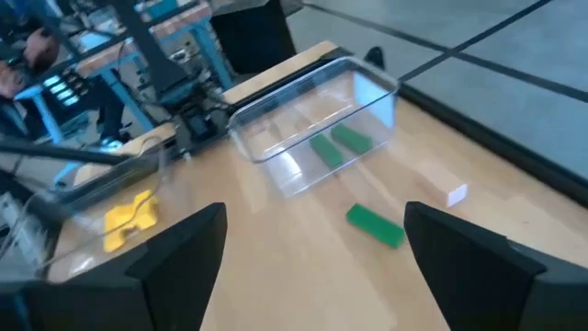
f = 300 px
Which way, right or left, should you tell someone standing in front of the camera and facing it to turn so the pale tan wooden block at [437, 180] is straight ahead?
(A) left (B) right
(A)

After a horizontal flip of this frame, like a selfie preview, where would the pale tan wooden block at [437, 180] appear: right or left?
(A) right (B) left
(B)

